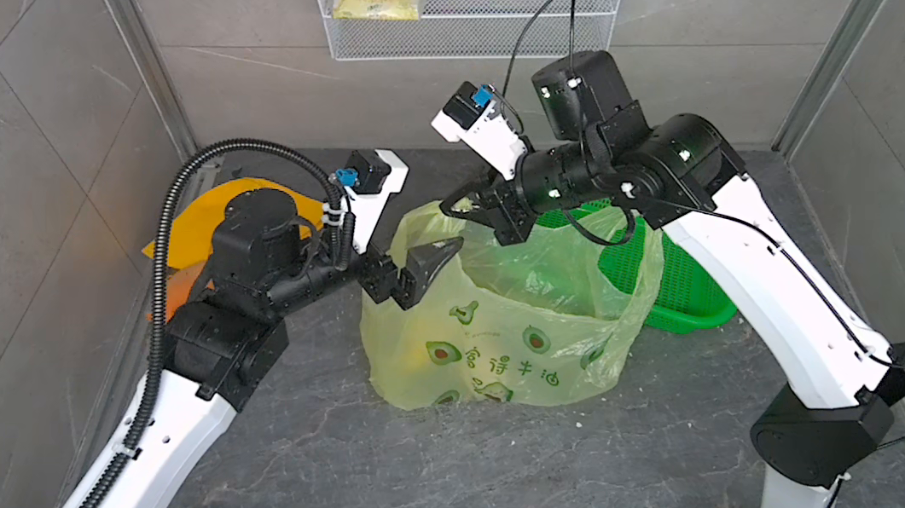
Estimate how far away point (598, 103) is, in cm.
49.3
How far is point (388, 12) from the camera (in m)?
0.874
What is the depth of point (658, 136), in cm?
48.5
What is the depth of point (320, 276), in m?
0.557
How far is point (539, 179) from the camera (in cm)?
56.1
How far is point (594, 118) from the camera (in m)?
0.503
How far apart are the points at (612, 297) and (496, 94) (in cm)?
36.6
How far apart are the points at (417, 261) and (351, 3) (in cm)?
47.4
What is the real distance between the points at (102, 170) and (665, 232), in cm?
87.3
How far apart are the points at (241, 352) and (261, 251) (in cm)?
7.8
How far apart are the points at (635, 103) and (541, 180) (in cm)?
10.5
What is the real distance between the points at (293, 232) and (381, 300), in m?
0.131
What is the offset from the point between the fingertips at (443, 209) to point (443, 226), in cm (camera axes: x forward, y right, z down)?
0.7, 0.0, 1.8
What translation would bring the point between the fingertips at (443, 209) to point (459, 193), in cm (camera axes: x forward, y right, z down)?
-3.4, 1.7, -1.6
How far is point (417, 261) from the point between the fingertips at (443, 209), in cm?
10.3
